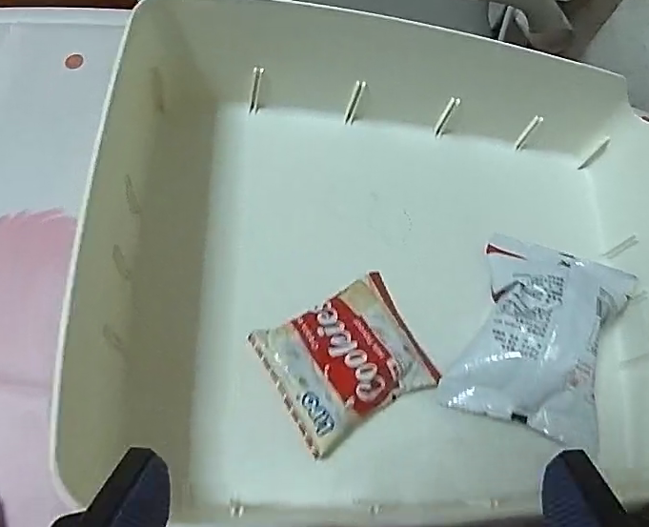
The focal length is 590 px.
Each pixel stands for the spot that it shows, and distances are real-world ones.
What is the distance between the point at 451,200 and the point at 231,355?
0.163 metres

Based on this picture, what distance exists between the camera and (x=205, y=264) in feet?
0.996

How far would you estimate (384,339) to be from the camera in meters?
0.292

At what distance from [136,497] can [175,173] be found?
24.7 centimetres

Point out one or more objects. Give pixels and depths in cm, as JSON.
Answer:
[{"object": "bin", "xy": [125, 194], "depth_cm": 27.4}]

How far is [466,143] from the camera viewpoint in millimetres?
371

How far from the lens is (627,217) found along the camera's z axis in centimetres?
34.1

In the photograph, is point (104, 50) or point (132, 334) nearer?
point (132, 334)

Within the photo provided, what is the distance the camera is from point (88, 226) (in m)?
0.213

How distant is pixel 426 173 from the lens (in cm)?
35.5

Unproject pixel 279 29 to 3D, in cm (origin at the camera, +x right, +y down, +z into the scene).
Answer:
(-2.4, -12.3, 29.0)

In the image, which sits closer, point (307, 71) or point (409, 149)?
point (307, 71)

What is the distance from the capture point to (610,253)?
35.2 cm

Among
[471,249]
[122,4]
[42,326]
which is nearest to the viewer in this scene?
[42,326]

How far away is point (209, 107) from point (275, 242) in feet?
0.309

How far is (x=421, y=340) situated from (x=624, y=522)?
231 millimetres

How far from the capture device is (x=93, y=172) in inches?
8.56

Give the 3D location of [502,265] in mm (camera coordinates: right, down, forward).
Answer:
(101, 0, 323)
